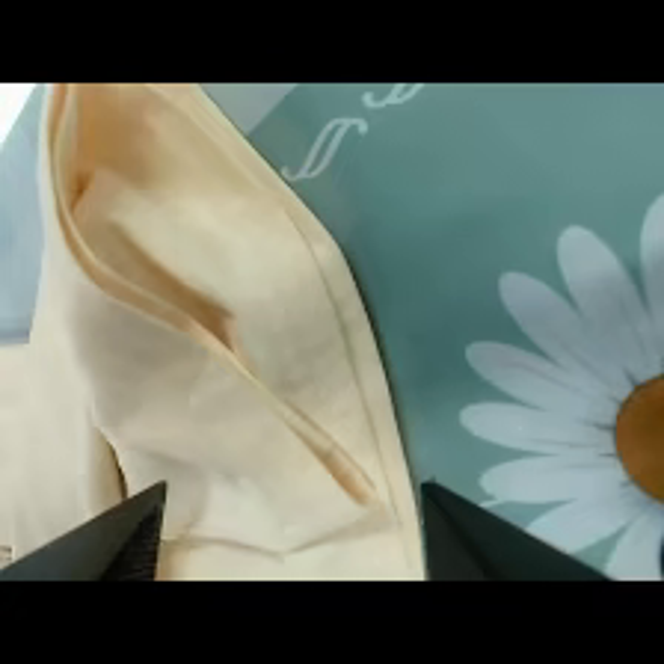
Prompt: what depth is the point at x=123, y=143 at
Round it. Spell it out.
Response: Twenty-three centimetres.

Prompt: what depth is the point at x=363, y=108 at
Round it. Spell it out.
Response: Nineteen centimetres.

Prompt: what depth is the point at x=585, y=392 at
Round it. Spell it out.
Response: Eighteen centimetres.

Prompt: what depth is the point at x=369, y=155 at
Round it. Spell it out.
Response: Twenty centimetres.

